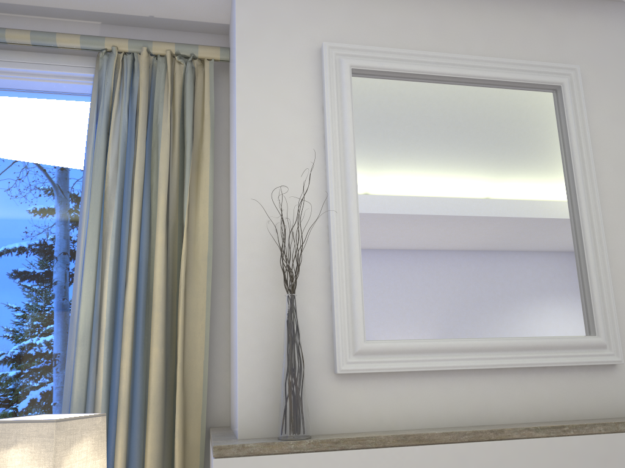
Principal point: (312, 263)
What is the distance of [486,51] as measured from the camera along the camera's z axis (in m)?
1.70

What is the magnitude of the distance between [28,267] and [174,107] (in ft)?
2.31

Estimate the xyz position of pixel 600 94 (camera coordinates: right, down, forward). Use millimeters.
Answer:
(936, -547, 1754)

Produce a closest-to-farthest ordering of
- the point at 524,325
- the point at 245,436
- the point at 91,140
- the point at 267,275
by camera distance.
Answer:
the point at 245,436
the point at 267,275
the point at 524,325
the point at 91,140

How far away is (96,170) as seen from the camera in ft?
5.53

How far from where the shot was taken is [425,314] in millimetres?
1466

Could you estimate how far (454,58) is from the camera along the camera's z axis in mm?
1637

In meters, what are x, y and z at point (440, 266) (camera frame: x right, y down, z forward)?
(0.36, 0.01, 1.51)

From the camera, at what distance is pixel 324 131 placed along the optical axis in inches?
60.3

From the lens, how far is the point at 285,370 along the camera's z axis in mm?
1294

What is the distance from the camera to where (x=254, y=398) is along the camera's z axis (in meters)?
1.34

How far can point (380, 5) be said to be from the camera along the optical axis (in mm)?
1658

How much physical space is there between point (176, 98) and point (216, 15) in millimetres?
330

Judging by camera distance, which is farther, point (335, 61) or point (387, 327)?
point (335, 61)

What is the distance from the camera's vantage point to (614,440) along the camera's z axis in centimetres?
140

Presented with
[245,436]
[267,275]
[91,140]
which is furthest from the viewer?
[91,140]

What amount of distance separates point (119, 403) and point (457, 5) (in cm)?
159

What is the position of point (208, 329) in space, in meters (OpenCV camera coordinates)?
(-0.32, 0.21, 1.67)

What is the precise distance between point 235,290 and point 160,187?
472mm

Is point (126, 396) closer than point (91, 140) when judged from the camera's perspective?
Yes

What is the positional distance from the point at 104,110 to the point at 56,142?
24 centimetres

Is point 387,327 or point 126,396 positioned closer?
point 387,327

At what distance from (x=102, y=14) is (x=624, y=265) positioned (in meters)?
1.87
